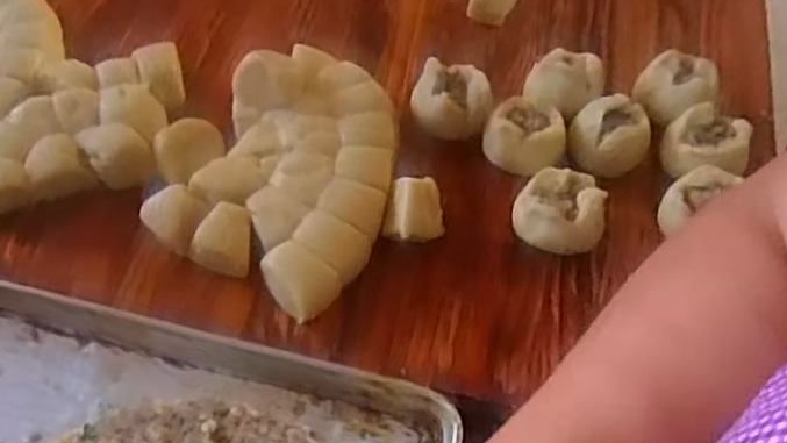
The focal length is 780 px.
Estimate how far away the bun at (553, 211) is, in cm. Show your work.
Edge pixels: (511, 213), (606, 212)
Physical span ≈ 8.6 cm
Apparent span = √((606 - 511)² + (213 - 212)²) = 95 px
Distance = focal length · physical span / apparent span = 780 · 8.6 / 95 = 70.6 cm
